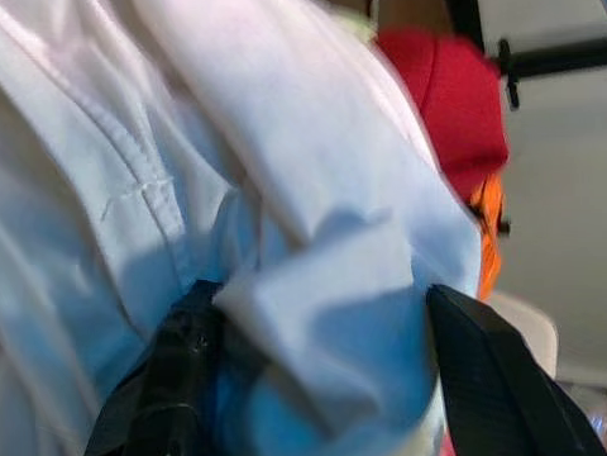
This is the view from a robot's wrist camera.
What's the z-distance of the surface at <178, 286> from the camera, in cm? 10 centimetres, roughly.
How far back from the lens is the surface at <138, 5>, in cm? The camera is 10 centimetres from the surface at <138, 5>.
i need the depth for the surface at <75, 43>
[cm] About 10 centimetres from the camera.
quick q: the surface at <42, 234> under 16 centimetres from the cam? Yes.
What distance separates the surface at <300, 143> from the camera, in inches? Roughly 4 inches from the viewpoint.
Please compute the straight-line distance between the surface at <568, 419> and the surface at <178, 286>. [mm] They're about 68 millimetres apart.
